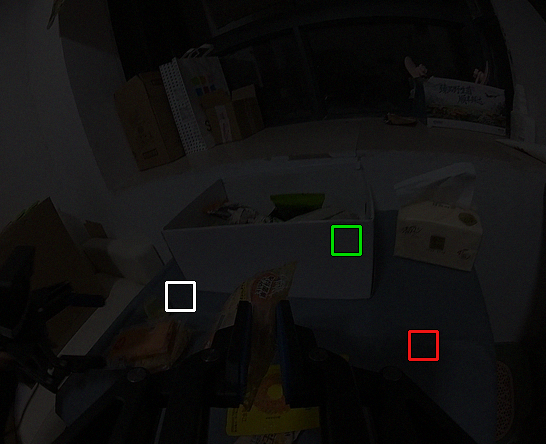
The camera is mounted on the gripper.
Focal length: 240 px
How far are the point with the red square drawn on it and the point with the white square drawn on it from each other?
36.8 cm.

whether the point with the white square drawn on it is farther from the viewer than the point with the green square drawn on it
Yes.

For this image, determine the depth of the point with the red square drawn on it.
20.5 cm.

